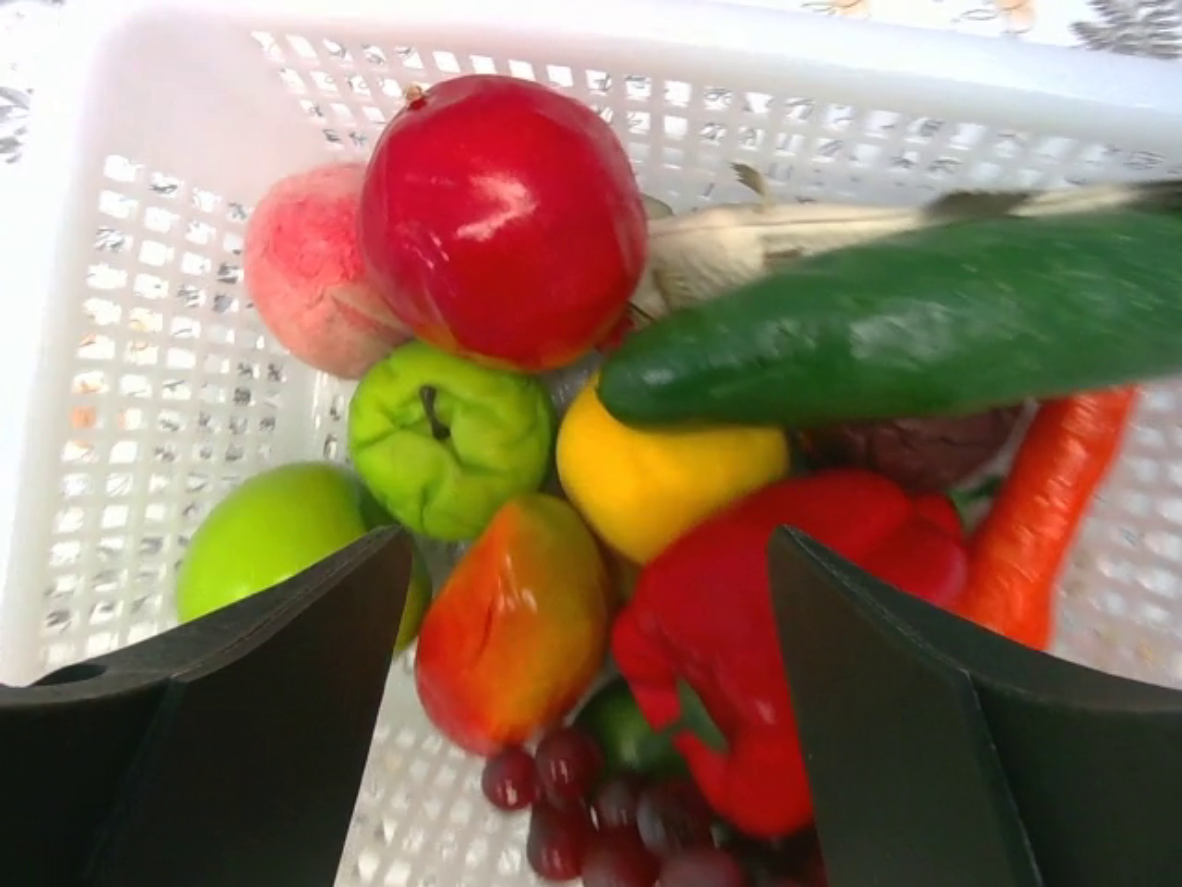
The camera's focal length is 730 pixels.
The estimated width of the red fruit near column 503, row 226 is 7.1 cm.
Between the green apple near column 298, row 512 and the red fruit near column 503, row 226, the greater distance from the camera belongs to the green apple.
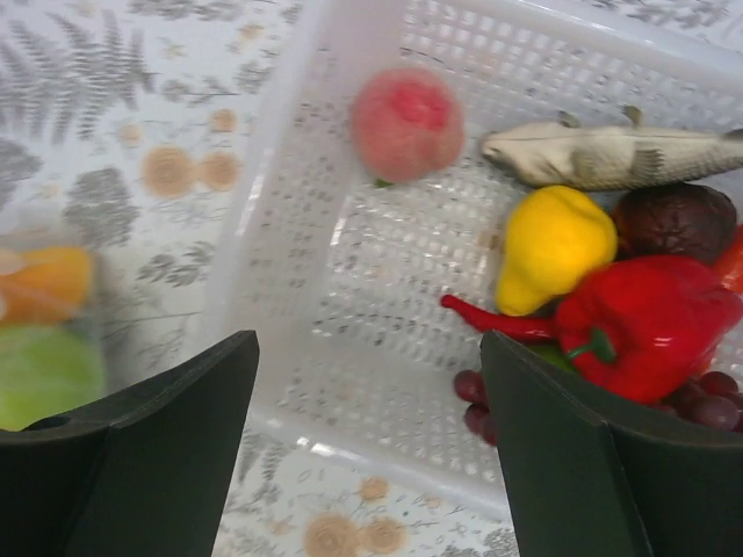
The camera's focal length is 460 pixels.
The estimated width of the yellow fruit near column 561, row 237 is 7.7 cm.
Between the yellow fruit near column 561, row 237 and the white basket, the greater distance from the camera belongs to the white basket.
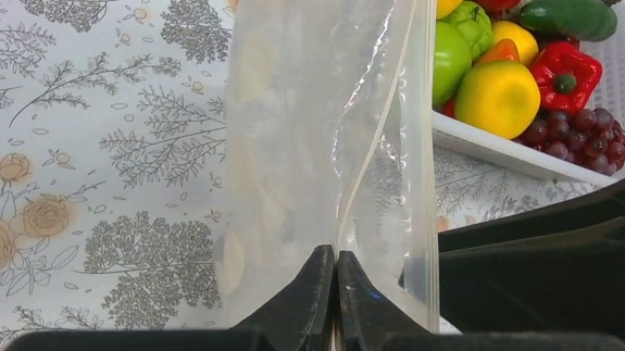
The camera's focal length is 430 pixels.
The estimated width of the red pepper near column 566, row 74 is 6.7 cm.
